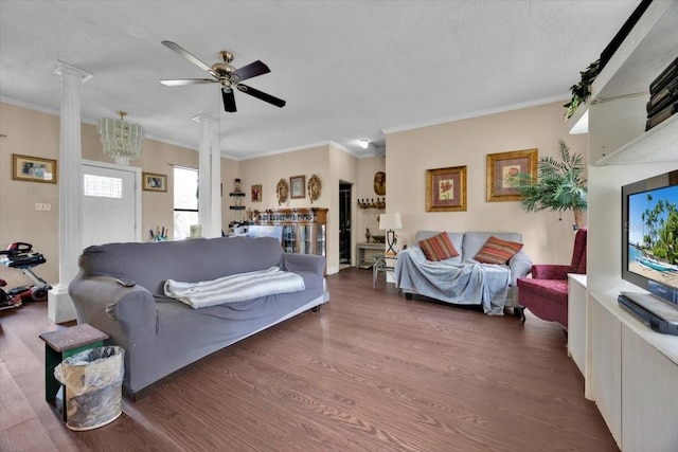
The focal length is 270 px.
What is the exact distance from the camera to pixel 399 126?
15.3ft

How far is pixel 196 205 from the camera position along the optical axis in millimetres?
5918

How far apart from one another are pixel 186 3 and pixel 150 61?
1.10 meters

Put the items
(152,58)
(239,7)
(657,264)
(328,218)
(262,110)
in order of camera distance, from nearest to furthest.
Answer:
(657,264) < (239,7) < (152,58) < (262,110) < (328,218)

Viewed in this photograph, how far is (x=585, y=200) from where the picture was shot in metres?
2.76

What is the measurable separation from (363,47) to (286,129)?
8.45ft

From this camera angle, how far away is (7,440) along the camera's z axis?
130 cm

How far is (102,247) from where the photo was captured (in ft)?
6.77

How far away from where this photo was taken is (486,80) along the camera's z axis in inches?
124

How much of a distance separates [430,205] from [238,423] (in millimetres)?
3903

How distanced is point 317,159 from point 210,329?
4.31 m

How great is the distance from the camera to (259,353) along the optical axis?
7.11ft

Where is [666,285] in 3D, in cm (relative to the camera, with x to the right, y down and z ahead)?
(130, 23, 108)

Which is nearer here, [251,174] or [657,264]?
[657,264]

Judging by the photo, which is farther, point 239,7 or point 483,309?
point 483,309

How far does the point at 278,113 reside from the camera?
162 inches

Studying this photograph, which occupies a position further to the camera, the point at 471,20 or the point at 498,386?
the point at 471,20

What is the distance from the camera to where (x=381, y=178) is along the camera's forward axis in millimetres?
6137

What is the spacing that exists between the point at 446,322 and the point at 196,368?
7.60 feet

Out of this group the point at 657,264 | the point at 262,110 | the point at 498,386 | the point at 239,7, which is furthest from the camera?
the point at 262,110

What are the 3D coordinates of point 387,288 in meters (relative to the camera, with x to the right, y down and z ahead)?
(0.76, 0.99, 4.30)

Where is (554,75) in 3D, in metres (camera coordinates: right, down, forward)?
(2.41, -1.68, 3.04)

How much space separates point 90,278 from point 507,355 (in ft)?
10.3
